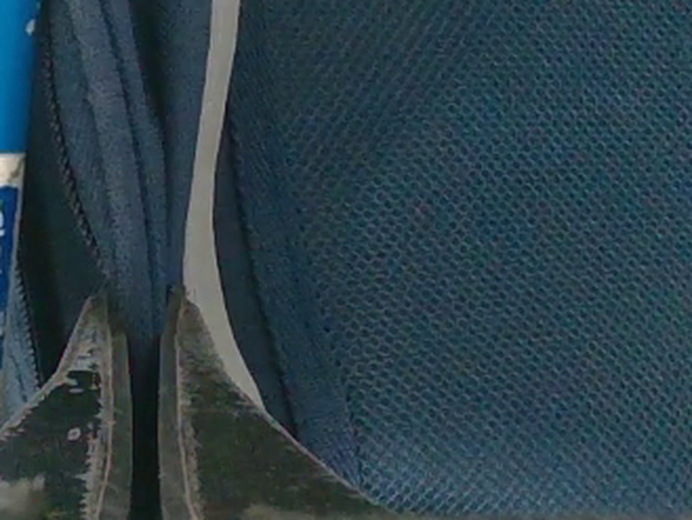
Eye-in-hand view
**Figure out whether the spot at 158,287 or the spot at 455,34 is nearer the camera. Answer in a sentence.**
Of the spot at 455,34 and the spot at 158,287, the lower depth value goes to the spot at 158,287.

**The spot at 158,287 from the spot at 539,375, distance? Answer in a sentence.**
The 3D distance between the spot at 158,287 and the spot at 539,375 comes to 9.6cm.

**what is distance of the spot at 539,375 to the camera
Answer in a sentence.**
As far as I can tell, the spot at 539,375 is 19.8cm from the camera.

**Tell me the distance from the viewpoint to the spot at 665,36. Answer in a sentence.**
The photo places the spot at 665,36 at a depth of 19.8cm.

